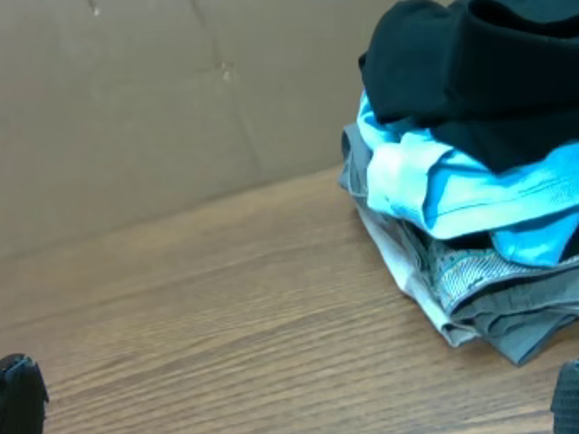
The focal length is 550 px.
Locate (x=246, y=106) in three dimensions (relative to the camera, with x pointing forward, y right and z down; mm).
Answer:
(612, -48, -125)

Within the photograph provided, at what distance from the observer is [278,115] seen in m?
0.616

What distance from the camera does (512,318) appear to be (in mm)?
329

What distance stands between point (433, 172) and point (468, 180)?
20 mm

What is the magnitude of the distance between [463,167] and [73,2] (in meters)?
0.451

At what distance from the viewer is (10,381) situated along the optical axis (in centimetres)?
8.7

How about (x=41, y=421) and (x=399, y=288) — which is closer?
(x=41, y=421)

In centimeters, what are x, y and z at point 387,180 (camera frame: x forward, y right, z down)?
(32.6, 5.9, -2.2)

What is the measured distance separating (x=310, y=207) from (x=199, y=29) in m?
0.223

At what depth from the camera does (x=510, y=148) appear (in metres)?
0.296

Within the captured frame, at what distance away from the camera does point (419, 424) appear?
1.007ft

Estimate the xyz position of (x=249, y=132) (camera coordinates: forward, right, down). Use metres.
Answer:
(0.626, -0.045, -0.098)

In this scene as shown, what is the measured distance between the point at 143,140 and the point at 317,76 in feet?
0.698

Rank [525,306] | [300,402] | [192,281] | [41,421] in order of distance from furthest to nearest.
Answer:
[192,281] → [300,402] → [525,306] → [41,421]

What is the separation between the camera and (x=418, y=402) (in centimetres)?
31.9

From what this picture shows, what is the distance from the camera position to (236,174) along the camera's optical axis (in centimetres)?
65.1

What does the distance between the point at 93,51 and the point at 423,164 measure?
422 mm

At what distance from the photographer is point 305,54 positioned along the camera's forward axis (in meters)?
0.582

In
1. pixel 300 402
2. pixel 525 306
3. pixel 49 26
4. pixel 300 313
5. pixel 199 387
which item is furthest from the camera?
pixel 49 26

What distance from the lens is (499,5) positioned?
256mm

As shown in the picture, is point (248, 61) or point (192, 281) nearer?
point (192, 281)

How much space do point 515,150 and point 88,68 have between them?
46.9cm
